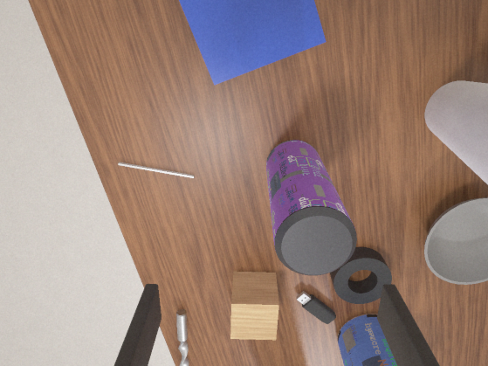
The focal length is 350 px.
Your fingertips get to the block @ column 254, row 306 if you move the hand 0 cm left, 15 cm down and 15 cm forward.
Your fingertips get to the tile @ column 245, row 5 if you move the hand 1 cm left, 13 cm up and 19 cm forward.
Your fingertips get to the plug if you move the hand 7 cm right, 19 cm down and 19 cm forward.
Your fingertips get to the can @ column 306, row 211 if you move the hand 3 cm right, 1 cm up and 7 cm forward.
